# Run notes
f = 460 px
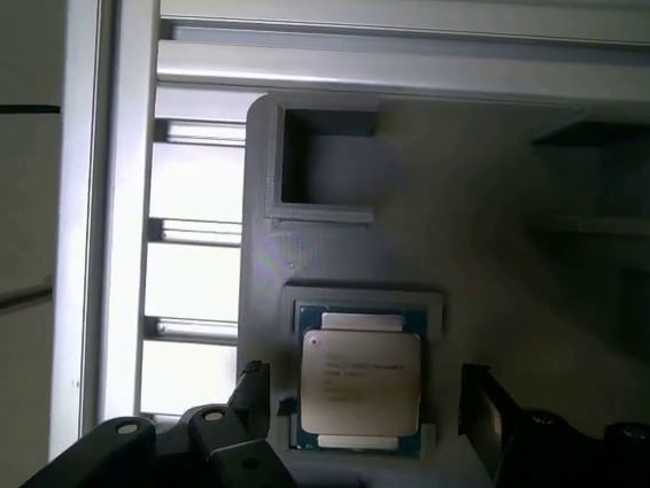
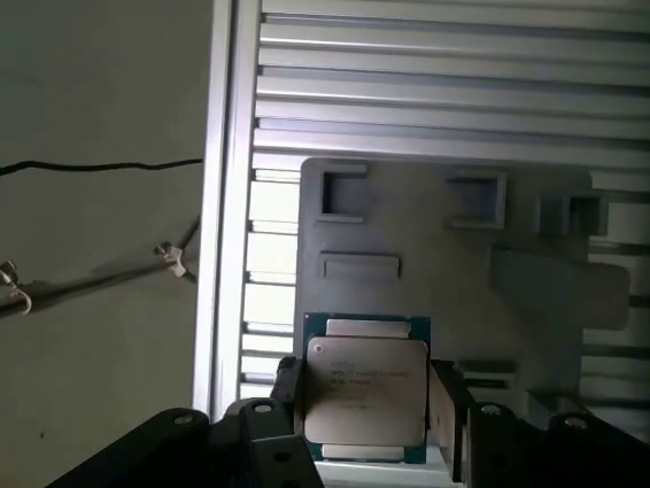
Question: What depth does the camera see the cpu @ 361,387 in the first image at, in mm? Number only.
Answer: 160

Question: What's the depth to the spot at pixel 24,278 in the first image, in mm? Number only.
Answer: 1007

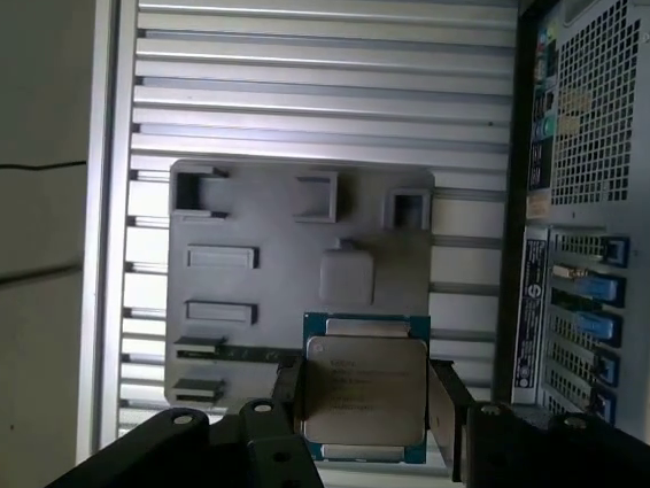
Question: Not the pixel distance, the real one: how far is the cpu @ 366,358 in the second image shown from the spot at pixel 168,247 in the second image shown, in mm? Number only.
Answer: 799

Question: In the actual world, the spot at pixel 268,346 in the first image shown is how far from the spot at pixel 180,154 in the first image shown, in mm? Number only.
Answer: 82

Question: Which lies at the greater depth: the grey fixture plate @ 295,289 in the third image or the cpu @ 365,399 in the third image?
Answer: grey fixture plate

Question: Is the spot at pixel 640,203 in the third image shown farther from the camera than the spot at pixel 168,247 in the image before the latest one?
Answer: no

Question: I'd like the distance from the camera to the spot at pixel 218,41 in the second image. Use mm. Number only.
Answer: 344

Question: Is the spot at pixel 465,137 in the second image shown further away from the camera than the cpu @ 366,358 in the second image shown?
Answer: yes

